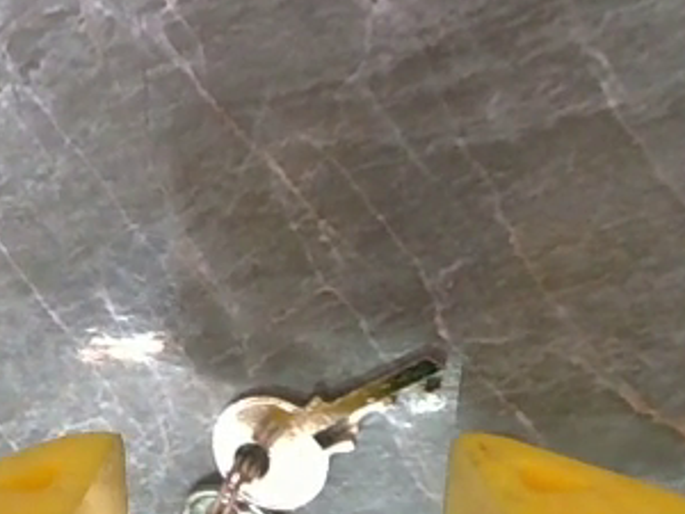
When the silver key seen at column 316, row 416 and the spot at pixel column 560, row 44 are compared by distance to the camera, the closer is the spot at pixel column 560, row 44.
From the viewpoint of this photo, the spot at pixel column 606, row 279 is 9.4cm away.
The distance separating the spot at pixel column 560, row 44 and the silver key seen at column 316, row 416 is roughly 5.1cm.
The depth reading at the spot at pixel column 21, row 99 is 9.8cm.
